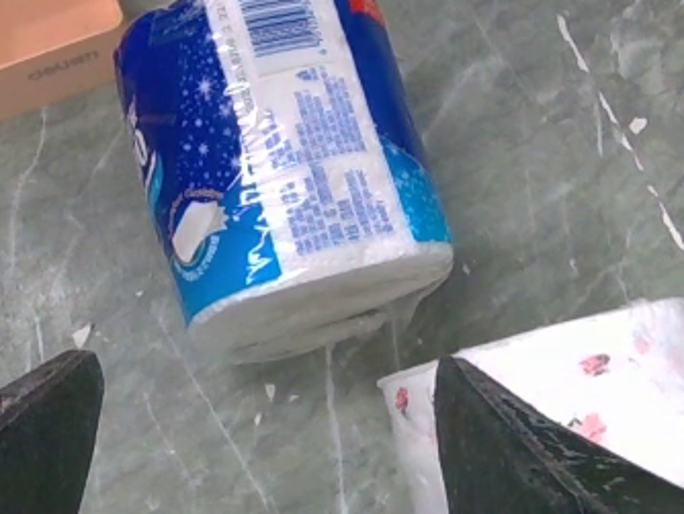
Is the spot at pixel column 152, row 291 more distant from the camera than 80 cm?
no
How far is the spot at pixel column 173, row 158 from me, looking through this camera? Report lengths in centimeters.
26.5
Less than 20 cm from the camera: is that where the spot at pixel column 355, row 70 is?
no
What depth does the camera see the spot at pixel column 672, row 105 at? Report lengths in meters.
0.378
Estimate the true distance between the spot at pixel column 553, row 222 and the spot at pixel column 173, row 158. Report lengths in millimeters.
180
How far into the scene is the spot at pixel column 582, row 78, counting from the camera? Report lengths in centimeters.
37.9
